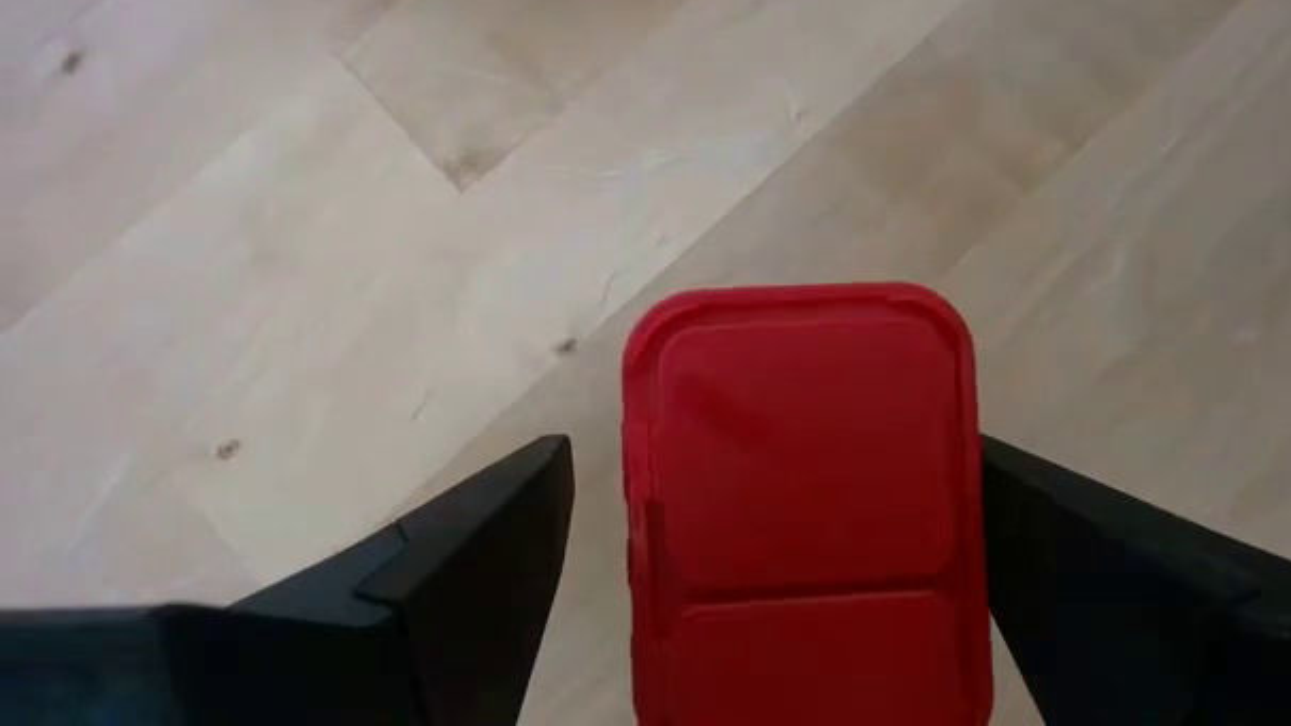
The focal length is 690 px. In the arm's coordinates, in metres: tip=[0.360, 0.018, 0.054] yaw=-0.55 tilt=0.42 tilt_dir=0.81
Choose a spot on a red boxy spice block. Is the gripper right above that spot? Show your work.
Red boxy spice block: at (802, 435)
Where the gripper would land: (751, 469)
Offset right in the picture ≈ 0.003 m
Offset up in the picture ≈ 0.007 m
Picture right, in the arm's axes = (cos(yaw), sin(yaw)) = (cos(-0.55), sin(-0.55)) = (0.853, -0.523)
Picture up, in the arm's axes = (-sin(yaw), cos(yaw)) = (0.523, 0.853)
Move = offset right * picture right + offset up * picture up = 0.003 * (0.853, -0.523) + 0.007 * (0.523, 0.853) = (0.006, 0.004) m
Goal = tip + move = (0.360, 0.018) + (0.006, 0.004) = (0.366, 0.022) m
Length of the move = sqrt(0.006^2 + 0.004^2) = 0.007 m
Lined up (within 0.02 m)? 0.007 < 0.02, so yes
